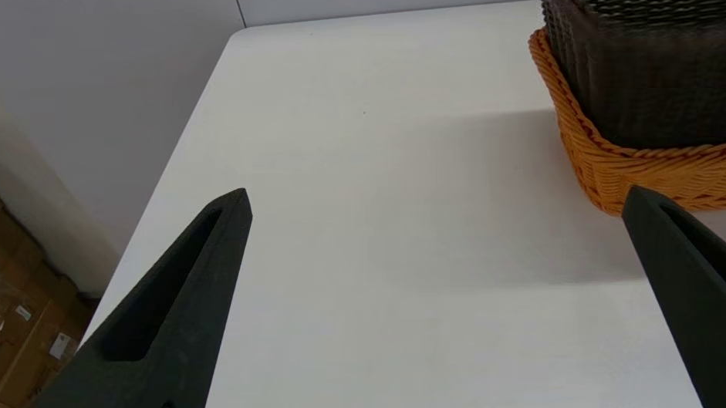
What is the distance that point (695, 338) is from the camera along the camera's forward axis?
0.088 m

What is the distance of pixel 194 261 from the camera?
0.097 meters

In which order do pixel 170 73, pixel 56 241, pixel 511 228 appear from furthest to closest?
pixel 56 241 > pixel 170 73 > pixel 511 228

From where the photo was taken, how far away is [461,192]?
41.5cm

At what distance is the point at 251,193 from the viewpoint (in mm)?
442

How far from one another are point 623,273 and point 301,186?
27.0 centimetres

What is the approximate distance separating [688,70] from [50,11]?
0.700 meters

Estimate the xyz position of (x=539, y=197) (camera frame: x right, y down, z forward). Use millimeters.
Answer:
(146, -5, 398)

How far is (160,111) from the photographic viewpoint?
74.7cm

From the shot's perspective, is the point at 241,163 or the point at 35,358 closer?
the point at 241,163

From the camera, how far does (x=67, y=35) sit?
67.1cm

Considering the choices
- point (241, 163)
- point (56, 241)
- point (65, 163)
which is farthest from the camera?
point (56, 241)

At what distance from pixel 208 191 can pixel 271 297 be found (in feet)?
0.467

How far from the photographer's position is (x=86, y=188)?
0.848m

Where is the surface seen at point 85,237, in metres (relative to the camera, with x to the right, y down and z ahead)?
(-0.513, 0.065, 0.969)

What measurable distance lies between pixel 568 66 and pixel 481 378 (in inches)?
8.82

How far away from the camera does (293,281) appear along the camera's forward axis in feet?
1.211

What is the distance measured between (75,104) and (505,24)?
0.600 metres

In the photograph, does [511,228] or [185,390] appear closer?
[185,390]

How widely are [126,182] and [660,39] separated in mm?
784

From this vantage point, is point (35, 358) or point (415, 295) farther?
point (35, 358)

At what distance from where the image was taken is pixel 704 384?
0.085 metres

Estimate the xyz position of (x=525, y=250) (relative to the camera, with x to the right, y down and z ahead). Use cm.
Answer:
(12.2, 3.5, 36.1)
